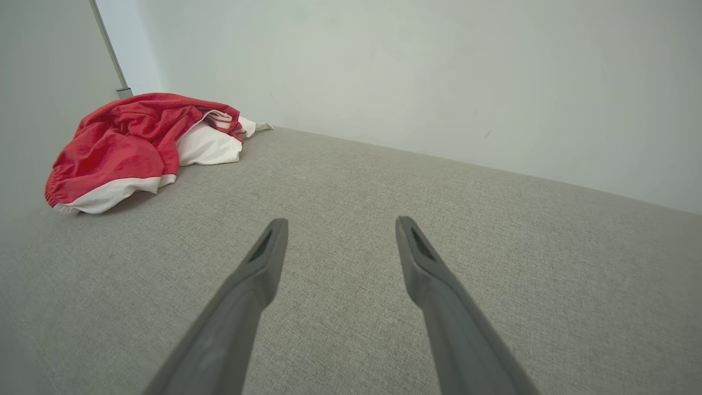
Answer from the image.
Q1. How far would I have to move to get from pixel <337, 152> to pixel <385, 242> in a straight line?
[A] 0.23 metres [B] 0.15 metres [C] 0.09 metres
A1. A

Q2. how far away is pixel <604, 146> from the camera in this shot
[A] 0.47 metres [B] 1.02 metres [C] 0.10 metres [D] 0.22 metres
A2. A

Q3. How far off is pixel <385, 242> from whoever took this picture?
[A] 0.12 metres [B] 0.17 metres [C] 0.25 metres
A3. C

